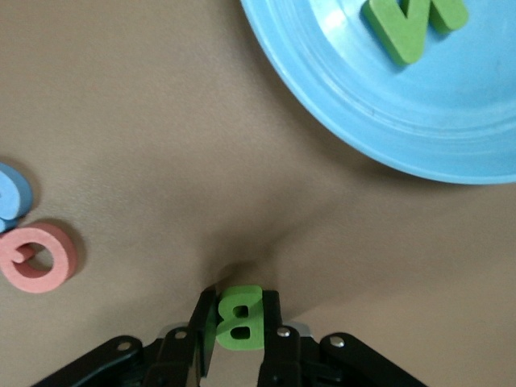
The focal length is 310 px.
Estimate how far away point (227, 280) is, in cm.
15.5
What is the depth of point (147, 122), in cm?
13.9
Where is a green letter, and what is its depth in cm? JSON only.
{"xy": [240, 306], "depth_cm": 15.5}
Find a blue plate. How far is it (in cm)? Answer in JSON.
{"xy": [434, 118], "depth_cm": 13.5}
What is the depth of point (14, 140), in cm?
13.9
